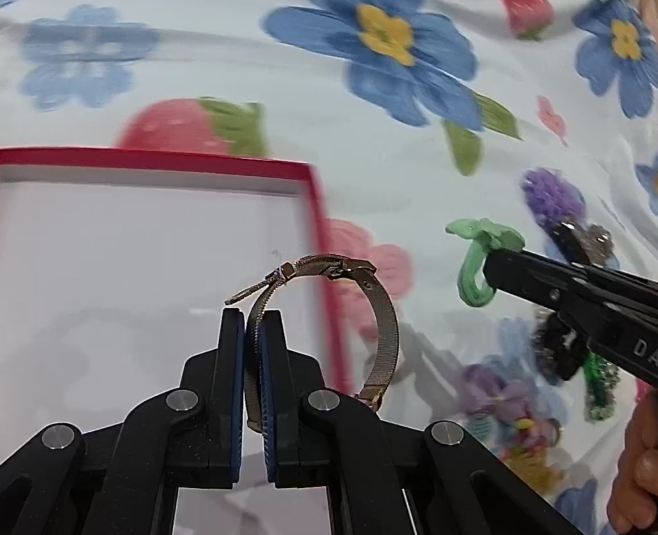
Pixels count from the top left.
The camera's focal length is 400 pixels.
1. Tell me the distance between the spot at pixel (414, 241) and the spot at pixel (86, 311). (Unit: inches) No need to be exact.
Just about 9 in.
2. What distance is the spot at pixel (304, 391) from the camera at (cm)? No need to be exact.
Depth: 9 cm.
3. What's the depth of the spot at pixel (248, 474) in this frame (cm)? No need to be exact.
Maybe 17 cm.
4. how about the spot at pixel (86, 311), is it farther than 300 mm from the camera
nope
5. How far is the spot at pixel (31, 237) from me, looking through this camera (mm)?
183 mm, roughly.
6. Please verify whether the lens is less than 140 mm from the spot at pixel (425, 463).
yep
